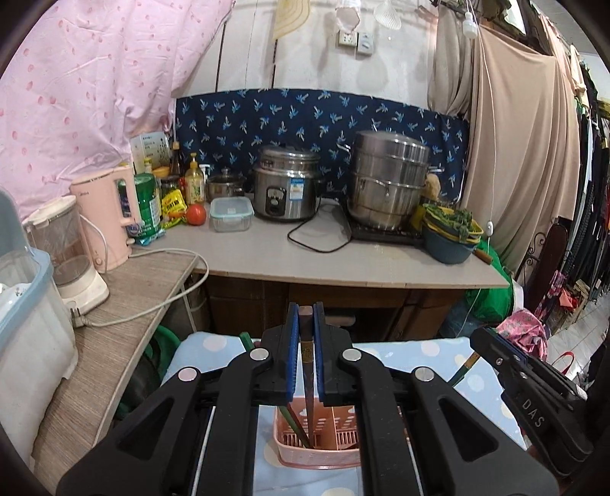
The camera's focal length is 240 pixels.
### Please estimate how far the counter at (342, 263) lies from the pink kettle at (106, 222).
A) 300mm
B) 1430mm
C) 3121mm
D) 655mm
D) 655mm

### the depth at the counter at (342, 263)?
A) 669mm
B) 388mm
A) 669mm

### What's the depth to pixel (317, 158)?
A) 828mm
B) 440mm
A) 828mm

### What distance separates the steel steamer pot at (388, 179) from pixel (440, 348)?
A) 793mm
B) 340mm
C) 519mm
C) 519mm

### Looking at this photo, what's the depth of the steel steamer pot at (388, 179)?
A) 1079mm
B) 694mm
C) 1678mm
B) 694mm

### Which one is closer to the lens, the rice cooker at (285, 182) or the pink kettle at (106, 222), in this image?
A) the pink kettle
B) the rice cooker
A) the pink kettle

